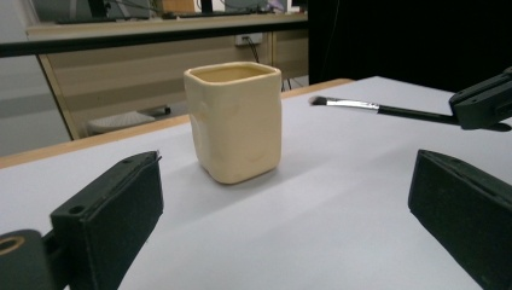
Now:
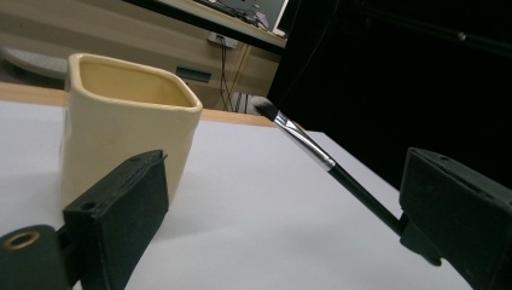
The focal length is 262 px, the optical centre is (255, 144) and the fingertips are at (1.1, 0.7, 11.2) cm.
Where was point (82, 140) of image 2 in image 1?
[218, 117]
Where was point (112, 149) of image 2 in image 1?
[237, 118]
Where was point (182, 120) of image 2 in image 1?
[272, 82]
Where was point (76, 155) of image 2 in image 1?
[216, 129]
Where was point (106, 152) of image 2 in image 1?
[234, 121]
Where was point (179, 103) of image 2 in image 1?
[264, 73]
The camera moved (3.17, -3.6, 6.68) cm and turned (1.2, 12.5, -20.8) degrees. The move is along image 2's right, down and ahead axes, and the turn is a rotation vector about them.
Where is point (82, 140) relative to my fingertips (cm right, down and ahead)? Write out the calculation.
Match in image 1: (218, 117)
Lens distortion: small
Without the rotation = (218, 117) rotated by (-1.2, -12.5, 20.8) degrees = (170, 99)
Disparity in x = 170 - 82 = 88 px
Pixels from centre = 170 - 255 = -85 px
Depth = (focal length × move right - pixels from centre × move ahead) / disparity = (262 × 3.17 - (-85) × 6.68) / 88 = (830.54 - (-567.8)) / 88 = 1398.34 / 88 = 15.9 cm
Right of the camera = (x - centre x) × depth / focal length = (82 - 255) × 15.9 / 262 = -10.5 cm
Down from the camera = (y - centre y) × depth / focal length = (140 - 144) × 15.9 / 262 = -0.2 cm
From the fingertips = (right, down, depth) - fingertips = (-10.5, -0.2, 15.9) - (1.1, 0.7, 11.2) = (-11.6, -0.9, 4.7) cm
Would the fingertips close on that exact spot? no
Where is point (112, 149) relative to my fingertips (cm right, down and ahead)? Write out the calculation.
Match in image 1: (237, 118)
Lens distortion: small
Without the rotation = (237, 118) rotated by (-1.2, -12.5, 20.8) degrees = (189, 107)
Disparity in x = 189 - 112 = 77 px
Pixels from centre = 189 - 255 = -66 px
Depth = (focal length × move right - pixels from centre × move ahead) / disparity = (262 × 3.17 - (-66) × 6.68) / 77 = (830.54 - (-440.88)) / 77 = 1271.42 / 77 = 16.5 cm
Right of the camera = (x - centre x) × depth / focal length = (112 - 255) × 16.5 / 262 = -9.0 cm
Down from the camera = (y - centre y) × depth / focal length = (149 - 144) × 16.5 / 262 = 0.3 cm
From the fingertips = (right, down, depth) - fingertips = (-9.0, 0.3, 16.5) - (1.1, 0.7, 11.2) = (-10.1, -0.4, 5.3) cm
Would the fingertips close on that exact spot? no
